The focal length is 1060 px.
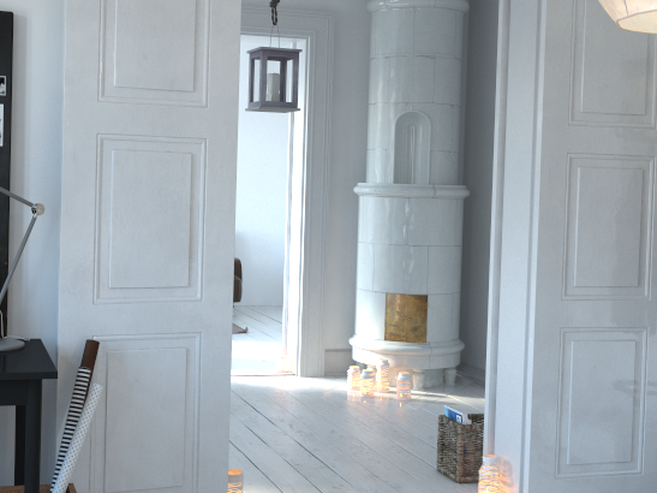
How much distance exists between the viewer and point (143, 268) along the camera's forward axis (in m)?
3.82

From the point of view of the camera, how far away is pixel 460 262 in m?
7.22

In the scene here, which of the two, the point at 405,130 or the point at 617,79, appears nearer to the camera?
the point at 617,79

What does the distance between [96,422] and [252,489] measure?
1.07 metres

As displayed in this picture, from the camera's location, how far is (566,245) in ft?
14.6

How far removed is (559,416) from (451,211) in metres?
2.72

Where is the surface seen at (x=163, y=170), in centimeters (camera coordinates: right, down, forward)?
(-60, -28, 383)

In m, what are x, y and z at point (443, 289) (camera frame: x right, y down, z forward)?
(0.75, 0.28, 7.05)

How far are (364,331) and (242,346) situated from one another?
5.64ft

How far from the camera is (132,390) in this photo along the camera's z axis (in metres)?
3.83

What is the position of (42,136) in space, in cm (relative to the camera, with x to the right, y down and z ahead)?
(-104, -40, 379)

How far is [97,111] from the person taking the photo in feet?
12.1

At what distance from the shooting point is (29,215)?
3796 millimetres

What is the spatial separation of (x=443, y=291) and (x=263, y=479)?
8.49ft

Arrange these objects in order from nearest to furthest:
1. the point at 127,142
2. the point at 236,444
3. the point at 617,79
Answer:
the point at 127,142 < the point at 617,79 < the point at 236,444

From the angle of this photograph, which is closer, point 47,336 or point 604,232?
point 47,336

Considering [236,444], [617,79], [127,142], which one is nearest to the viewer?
[127,142]

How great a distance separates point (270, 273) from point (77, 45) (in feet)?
25.8

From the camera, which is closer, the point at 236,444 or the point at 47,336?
the point at 47,336

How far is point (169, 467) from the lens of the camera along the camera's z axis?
12.9 ft

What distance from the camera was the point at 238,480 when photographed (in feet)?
13.8

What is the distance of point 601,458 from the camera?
4.58 metres

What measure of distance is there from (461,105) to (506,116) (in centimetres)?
301
